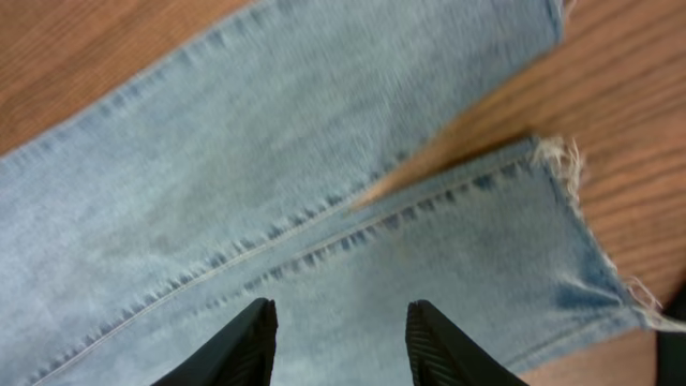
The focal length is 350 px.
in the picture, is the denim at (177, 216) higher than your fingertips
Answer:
yes
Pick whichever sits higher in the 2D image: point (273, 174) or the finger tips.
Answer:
point (273, 174)
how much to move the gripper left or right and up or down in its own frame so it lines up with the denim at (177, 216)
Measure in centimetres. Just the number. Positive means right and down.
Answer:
(-11.8, 4.9)
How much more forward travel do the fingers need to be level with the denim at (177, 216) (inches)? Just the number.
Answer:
5.8
